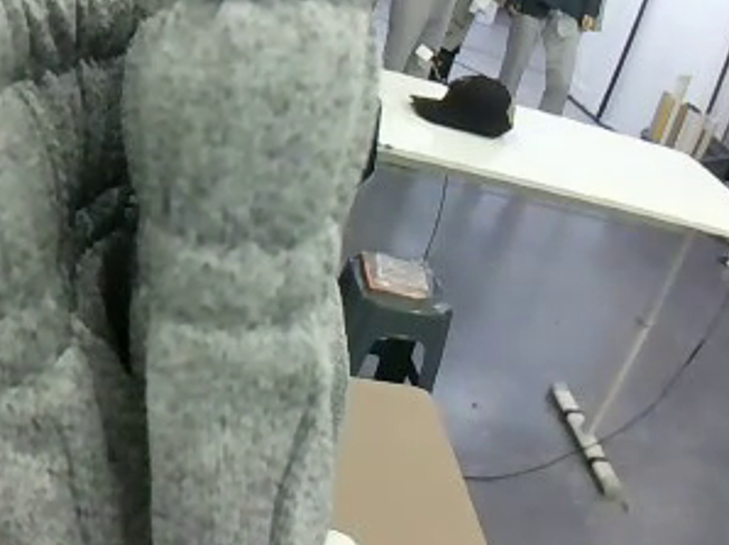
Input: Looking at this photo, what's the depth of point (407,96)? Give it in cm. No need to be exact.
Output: 213 cm
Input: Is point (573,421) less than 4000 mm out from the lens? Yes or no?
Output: Yes
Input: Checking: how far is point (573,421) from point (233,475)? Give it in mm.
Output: 2675 mm
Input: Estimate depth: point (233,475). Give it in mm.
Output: 74 mm
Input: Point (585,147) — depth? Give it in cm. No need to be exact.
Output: 226 cm
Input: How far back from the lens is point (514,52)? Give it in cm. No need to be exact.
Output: 461 cm
